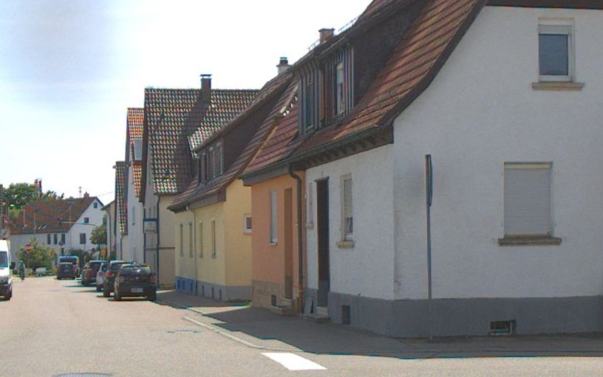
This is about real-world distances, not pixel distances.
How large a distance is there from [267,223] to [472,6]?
42.2ft

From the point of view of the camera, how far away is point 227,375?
49.7 ft

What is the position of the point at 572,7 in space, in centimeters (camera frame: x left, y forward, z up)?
(-517, 2236, 327)

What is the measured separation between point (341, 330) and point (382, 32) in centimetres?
696

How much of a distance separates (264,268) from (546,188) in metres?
13.2

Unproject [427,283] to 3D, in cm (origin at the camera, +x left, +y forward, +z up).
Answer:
(-235, 2156, -169)

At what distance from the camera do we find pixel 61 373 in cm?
1543

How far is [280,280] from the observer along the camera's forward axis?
103 feet

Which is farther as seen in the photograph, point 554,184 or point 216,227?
point 216,227

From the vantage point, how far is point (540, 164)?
73.0 feet

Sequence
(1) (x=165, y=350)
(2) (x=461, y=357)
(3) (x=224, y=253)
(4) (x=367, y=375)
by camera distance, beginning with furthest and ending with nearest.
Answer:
(3) (x=224, y=253)
(1) (x=165, y=350)
(2) (x=461, y=357)
(4) (x=367, y=375)

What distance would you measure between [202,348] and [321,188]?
8.23m

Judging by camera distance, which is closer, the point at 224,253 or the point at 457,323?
the point at 457,323

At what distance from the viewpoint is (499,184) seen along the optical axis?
2197 centimetres

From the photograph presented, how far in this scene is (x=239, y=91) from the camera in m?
69.5

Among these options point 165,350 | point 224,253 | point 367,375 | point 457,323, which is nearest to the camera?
point 367,375

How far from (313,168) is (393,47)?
3.50 metres

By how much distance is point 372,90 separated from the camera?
26020 millimetres

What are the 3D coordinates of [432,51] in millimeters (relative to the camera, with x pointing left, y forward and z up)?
(-2546, 22772, 2528)

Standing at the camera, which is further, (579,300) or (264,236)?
(264,236)

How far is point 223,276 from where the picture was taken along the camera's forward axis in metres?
41.8

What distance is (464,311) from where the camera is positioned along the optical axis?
21.6m

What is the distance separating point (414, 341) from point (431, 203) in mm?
2423
